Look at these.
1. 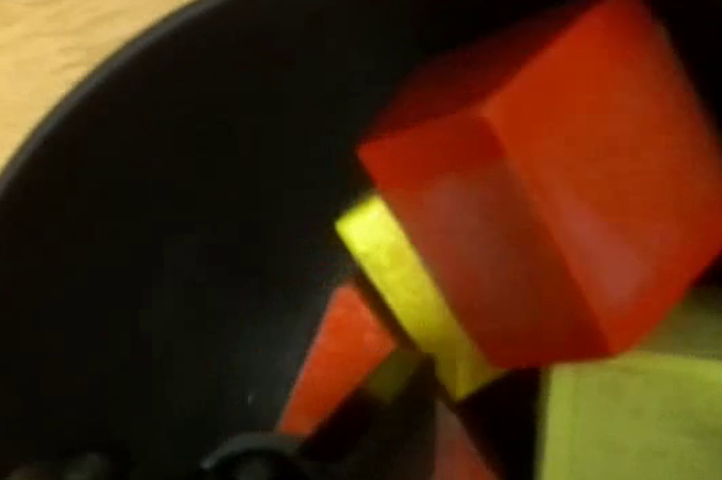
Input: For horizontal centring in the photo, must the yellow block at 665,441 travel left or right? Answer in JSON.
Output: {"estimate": "left"}
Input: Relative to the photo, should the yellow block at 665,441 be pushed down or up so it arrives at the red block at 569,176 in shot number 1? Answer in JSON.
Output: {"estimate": "up"}
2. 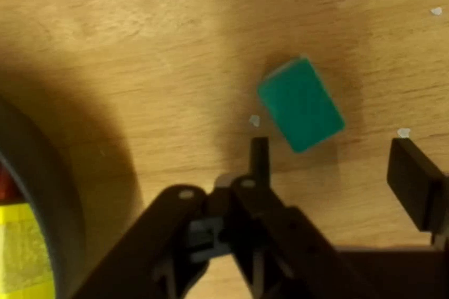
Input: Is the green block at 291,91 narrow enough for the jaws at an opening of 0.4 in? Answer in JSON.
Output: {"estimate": false}
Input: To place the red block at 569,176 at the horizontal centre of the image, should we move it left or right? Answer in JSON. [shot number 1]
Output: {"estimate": "left"}
